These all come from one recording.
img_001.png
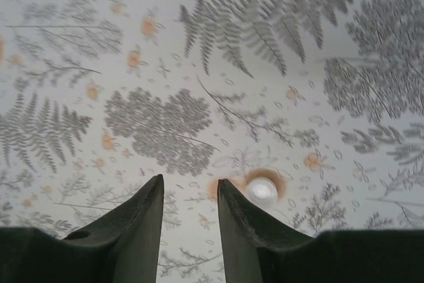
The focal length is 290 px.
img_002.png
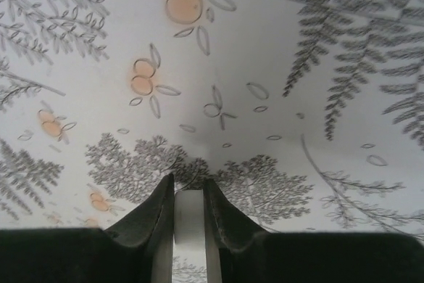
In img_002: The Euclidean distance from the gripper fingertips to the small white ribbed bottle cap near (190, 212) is 1.8 cm.
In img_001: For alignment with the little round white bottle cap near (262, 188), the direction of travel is right.
